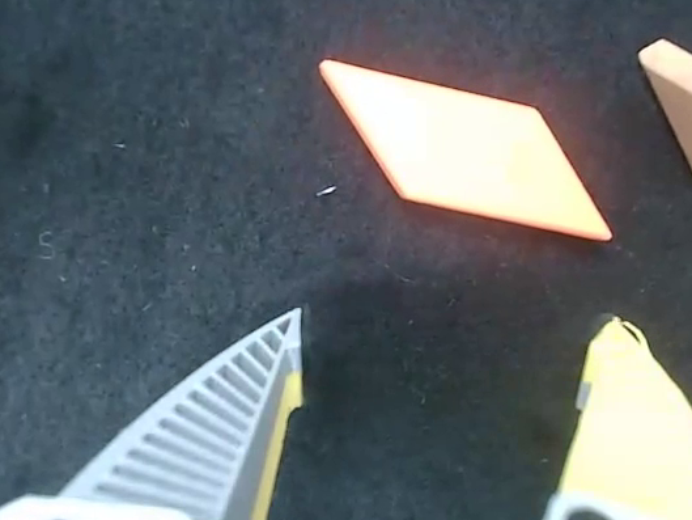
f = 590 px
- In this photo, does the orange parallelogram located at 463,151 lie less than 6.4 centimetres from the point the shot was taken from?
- No
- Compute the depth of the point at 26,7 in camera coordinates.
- 12.9 centimetres
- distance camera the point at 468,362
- 14.2 centimetres
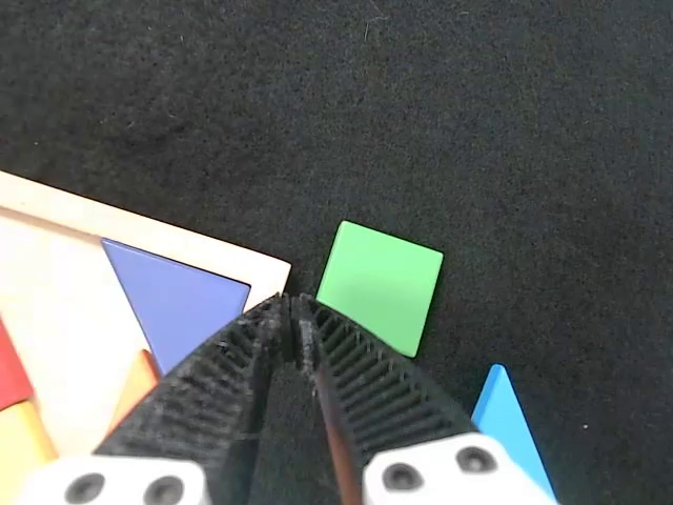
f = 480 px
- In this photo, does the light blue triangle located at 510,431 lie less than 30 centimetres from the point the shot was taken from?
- Yes
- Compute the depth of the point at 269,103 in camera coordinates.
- 16.7 centimetres
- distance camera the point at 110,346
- 14.9 centimetres
